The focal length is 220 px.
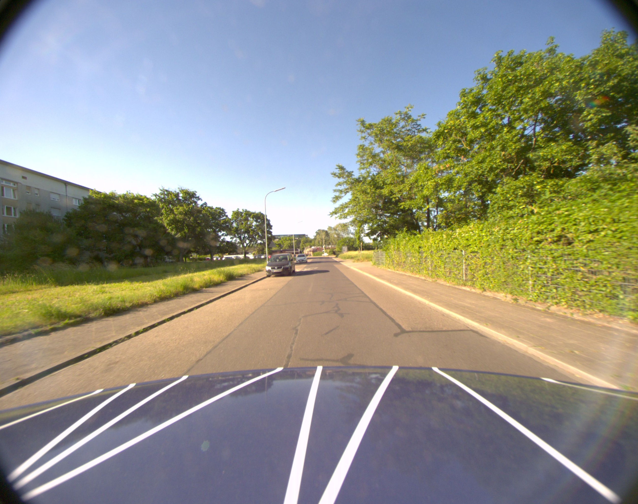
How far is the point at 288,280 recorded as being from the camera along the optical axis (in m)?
13.9

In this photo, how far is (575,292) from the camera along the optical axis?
4.47 m

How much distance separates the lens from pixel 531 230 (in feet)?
17.9

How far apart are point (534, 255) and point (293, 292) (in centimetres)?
776

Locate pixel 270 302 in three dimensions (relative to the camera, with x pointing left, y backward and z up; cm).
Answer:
(176, -791, -169)

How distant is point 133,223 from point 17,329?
40.5 m

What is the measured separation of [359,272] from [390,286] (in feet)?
25.2

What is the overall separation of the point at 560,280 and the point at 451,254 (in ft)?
12.7

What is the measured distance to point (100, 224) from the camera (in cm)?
3573

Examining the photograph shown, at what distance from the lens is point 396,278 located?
1241 centimetres

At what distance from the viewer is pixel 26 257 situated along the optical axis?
2263 centimetres

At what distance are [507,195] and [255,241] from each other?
53.9 m

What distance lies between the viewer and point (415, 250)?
1199cm

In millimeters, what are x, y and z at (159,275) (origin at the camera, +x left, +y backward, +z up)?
(13455, -18717, -1712)

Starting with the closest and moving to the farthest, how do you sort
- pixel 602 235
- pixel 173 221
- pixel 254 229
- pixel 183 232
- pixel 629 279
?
pixel 629 279
pixel 602 235
pixel 173 221
pixel 183 232
pixel 254 229

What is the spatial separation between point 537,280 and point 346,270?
48.2 feet

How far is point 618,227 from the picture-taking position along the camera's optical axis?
3.82 metres

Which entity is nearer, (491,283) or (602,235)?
(602,235)

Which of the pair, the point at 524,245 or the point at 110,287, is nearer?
the point at 524,245

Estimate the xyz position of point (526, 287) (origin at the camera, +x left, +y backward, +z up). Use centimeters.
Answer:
(-516, -560, -82)

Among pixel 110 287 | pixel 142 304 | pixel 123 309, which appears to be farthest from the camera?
pixel 110 287

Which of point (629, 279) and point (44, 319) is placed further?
point (44, 319)

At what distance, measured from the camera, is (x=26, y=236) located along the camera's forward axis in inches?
924
